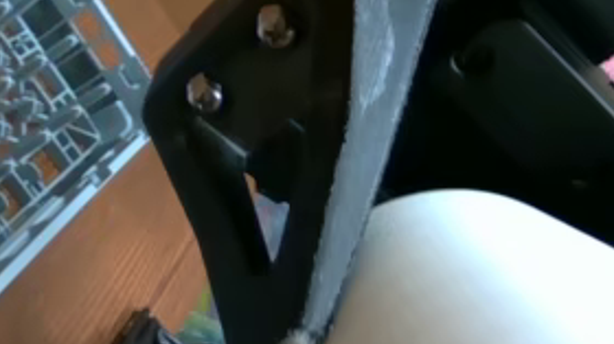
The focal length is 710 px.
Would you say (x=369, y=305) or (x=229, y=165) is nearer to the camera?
(x=369, y=305)

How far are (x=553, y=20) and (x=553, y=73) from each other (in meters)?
0.011

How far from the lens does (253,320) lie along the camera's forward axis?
0.099m

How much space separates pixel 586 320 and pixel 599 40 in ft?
0.291

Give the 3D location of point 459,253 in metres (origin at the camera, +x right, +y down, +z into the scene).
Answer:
(0.019, 0.011, 0.096)

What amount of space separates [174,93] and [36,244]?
408mm

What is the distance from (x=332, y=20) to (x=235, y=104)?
1.01 inches

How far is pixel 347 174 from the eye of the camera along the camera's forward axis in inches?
3.99

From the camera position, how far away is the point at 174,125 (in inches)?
5.20

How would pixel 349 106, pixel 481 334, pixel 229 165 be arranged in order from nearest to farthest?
pixel 481 334 → pixel 349 106 → pixel 229 165

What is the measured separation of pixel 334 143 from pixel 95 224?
638mm

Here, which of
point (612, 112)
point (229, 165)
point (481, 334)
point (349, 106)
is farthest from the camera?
point (612, 112)

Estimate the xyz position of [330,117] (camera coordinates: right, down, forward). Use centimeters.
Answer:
(0.3, -0.8, 10.6)

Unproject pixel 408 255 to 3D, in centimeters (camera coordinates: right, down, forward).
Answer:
(1.3, 1.1, 9.8)

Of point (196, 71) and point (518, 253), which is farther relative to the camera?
point (196, 71)

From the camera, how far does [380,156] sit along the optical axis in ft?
0.349

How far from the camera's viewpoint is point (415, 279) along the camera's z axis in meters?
0.094

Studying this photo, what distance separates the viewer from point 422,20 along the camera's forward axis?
0.395 feet

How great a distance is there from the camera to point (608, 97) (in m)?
0.160

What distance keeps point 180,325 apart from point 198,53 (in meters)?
0.657

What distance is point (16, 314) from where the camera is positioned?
57.4cm

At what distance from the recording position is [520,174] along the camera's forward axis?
168 mm

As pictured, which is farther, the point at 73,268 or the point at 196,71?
the point at 73,268
